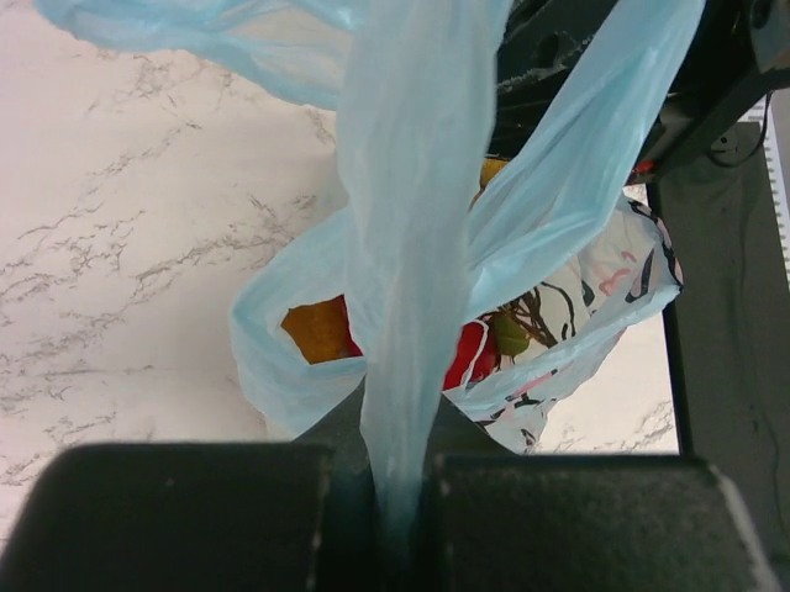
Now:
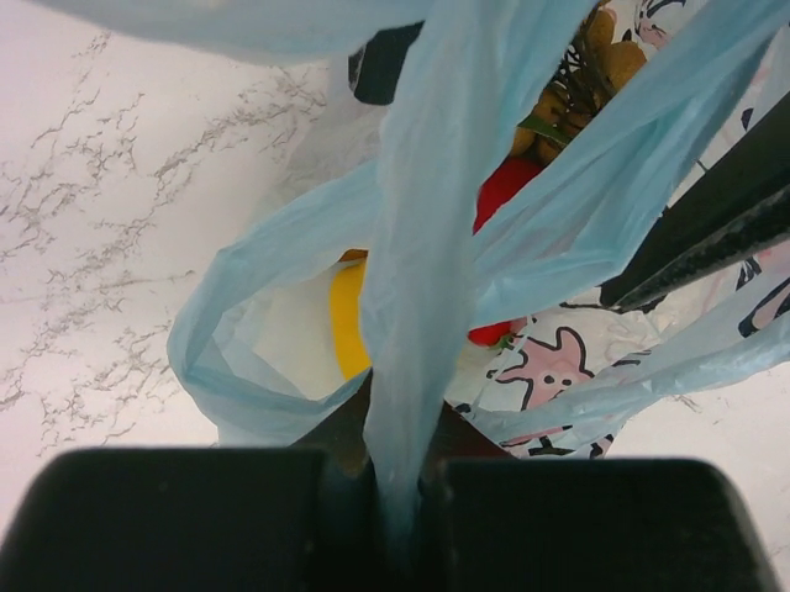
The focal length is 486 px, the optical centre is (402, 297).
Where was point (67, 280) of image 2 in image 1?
[11, 364]
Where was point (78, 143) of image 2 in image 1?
[68, 241]
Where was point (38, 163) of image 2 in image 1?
[20, 253]
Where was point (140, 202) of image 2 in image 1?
[114, 299]
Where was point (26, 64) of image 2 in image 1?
[40, 173]
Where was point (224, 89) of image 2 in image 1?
[217, 219]
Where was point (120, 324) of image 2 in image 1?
[57, 413]
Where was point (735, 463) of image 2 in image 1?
hidden
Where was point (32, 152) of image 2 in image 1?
[17, 243]
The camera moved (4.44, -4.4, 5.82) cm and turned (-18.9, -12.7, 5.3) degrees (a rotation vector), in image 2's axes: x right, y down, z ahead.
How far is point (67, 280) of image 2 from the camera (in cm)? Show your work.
Same point in image 1: (11, 364)
Lens distortion: small
With the camera's turn undone = (11, 364) rotated by (18.9, 12.7, -5.3) degrees = (164, 230)
Disparity in x = 164 − 67 = 97 px
Pixels from centre = 164 − 402 = -238 px
Depth = (focal length × move right − pixels from centre × move ahead) / disparity = (486 × 4.44 − (-238) × 5.82) / 97 = (2157.84 − (-1385.16)) / 97 = 3543 / 97 = 36.5 cm
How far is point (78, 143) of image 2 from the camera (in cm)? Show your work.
Same point in image 1: (68, 241)
Lens distortion: small
With the camera's turn undone = (68, 241) rotated by (18.9, 12.7, -5.3) degrees = (178, 110)
Disparity in x = 178 − 78 = 100 px
Pixels from centre = 178 − 402 = -224 px
Depth = (focal length × move right − pixels from centre × move ahead) / disparity = (486 × 4.44 − (-224) × 5.82) / 100 = (2157.84 − (-1303.68)) / 100 = 3461.52 / 100 = 34.6 cm
